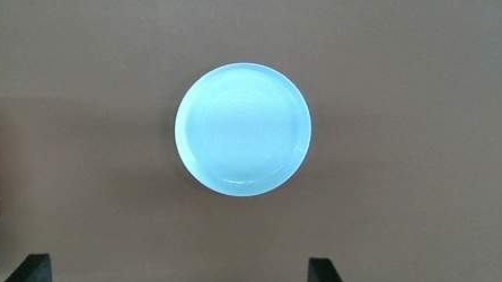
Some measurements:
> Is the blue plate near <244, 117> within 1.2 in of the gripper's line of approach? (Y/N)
N
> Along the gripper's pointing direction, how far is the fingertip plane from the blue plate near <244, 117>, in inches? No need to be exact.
Around 17 in forward.
